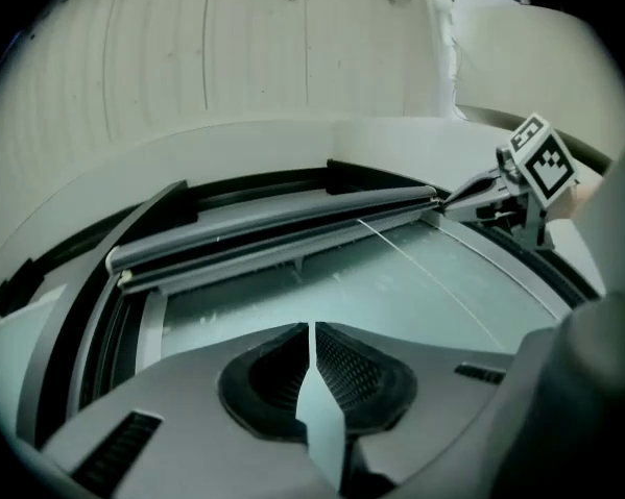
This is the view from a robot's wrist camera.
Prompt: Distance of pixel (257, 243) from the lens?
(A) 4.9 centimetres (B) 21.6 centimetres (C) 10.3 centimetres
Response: (B) 21.6 centimetres

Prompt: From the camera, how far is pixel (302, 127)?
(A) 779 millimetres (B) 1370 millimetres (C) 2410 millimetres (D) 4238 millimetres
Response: (A) 779 millimetres

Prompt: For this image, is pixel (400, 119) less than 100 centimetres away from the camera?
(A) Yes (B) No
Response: (A) Yes

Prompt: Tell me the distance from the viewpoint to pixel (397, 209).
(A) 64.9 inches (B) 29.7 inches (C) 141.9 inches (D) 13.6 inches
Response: (D) 13.6 inches

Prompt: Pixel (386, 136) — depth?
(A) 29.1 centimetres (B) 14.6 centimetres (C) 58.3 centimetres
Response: (C) 58.3 centimetres

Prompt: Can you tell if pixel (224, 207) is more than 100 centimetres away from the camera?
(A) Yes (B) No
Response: (B) No

